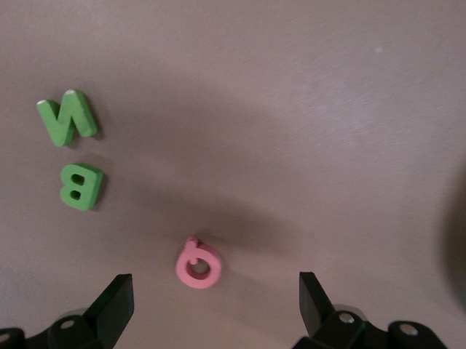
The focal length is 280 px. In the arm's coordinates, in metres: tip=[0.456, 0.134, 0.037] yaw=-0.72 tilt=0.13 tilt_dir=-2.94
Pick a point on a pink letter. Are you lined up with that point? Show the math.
Pink letter: pixel (197, 265)
Spot straight below the gripper: (223, 244)
Offset right in the image ~ -0.019 m
Offset up in the image ~ -0.016 m
Image right, in the arm's axes = (cos(yaw), sin(yaw)) = (cos(-0.72), sin(-0.72)) = (0.752, -0.659)
Image up, in the arm's axes = (-sin(yaw), cos(yaw)) = (0.659, 0.752)
Move = offset right * image right + offset up * image up = -0.019 * (0.752, -0.659) + (-0.016) * (0.659, 0.752) = (-0.025, 0.000) m
New position = tip + move = (0.456, 0.134) + (-0.025, 0.000) = (0.431, 0.134) m
Distance to move = sqrt((-0.025)**2 + 0.000**2) = 0.025 m
Lined up (within 0.02 m)? 0.025 >= 0.02, so no
